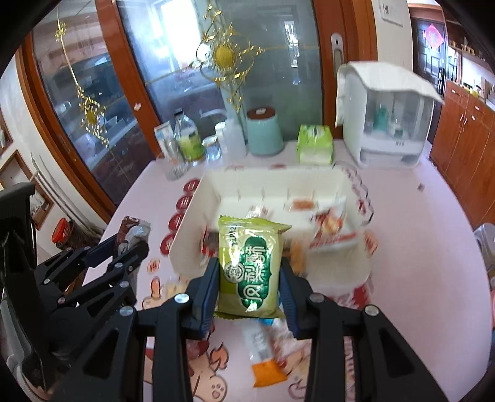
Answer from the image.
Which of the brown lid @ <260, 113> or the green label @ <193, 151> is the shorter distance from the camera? brown lid
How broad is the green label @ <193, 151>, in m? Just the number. 0.070
